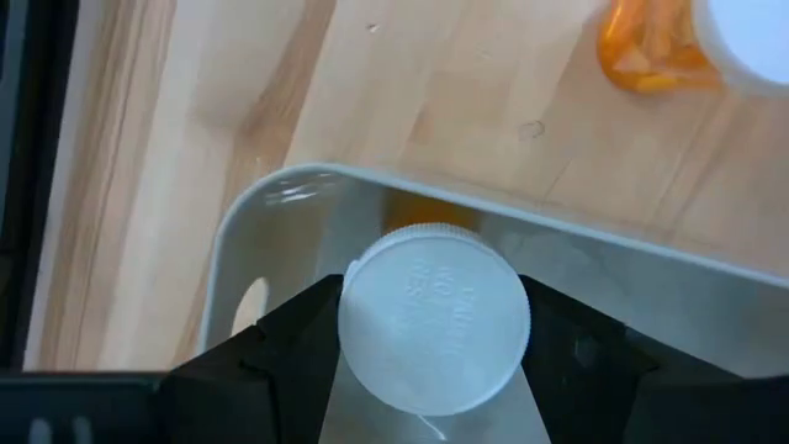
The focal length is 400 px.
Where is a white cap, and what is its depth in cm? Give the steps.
Location: (434, 321)
Opposite edges: (364, 253), (500, 389)
Span in the image = √((500 − 364)² + (389 − 253)²) = 192 px
Physical span ≈ 4.3 cm
Distance = focal length × physical span / span in the image = 400 × 4.3 / 192 = 9.0 cm
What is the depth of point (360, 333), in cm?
9.1
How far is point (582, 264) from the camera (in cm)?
16.4
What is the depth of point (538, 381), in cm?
8.9
